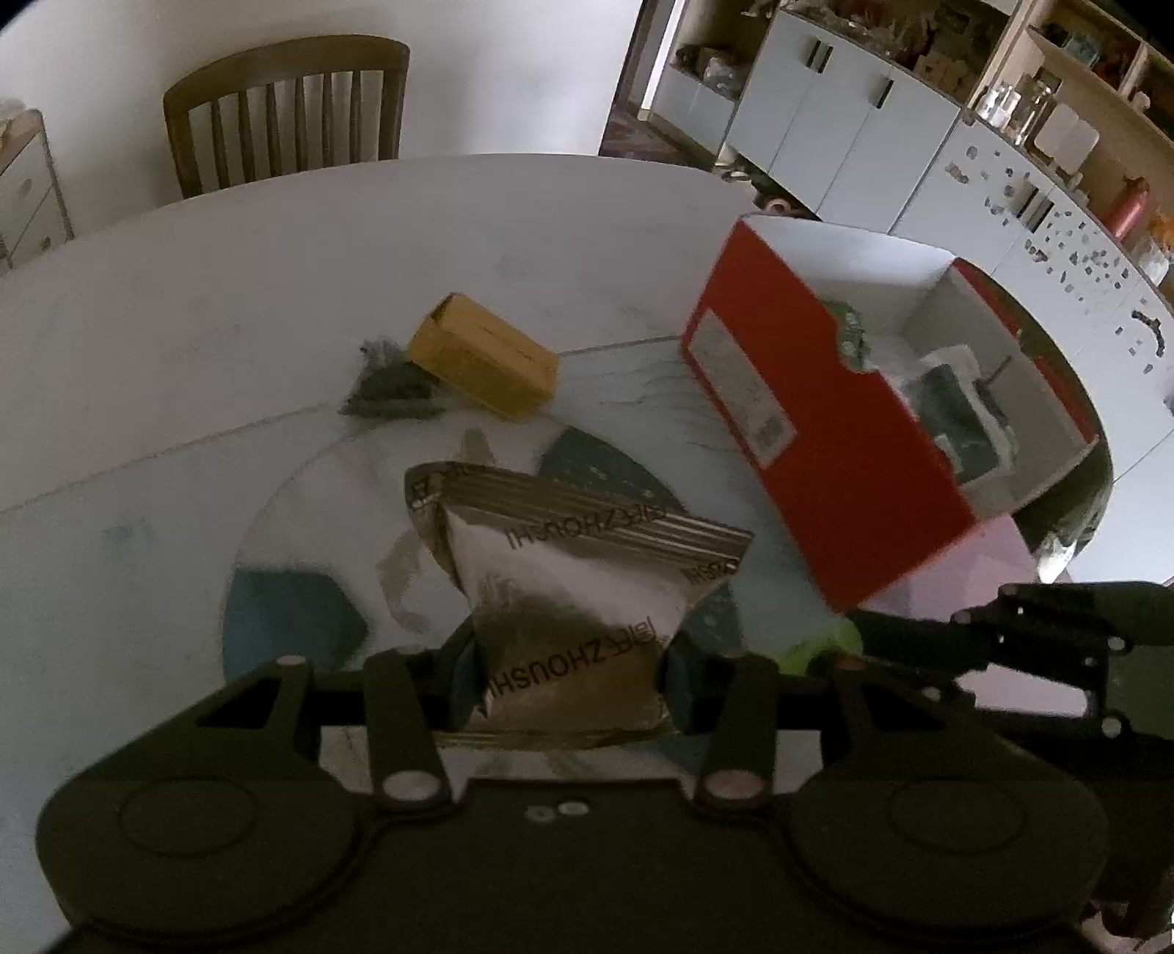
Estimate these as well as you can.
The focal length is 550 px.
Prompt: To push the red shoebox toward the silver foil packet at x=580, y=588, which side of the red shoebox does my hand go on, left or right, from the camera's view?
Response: right

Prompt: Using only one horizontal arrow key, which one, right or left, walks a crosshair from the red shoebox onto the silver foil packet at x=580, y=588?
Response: left

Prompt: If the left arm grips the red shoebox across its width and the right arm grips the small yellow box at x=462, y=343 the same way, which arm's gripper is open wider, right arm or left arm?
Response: left arm

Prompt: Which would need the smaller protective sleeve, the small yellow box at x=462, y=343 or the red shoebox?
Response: the small yellow box

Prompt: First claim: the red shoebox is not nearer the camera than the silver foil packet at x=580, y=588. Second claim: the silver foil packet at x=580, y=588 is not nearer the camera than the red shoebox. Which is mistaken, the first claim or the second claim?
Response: the second claim

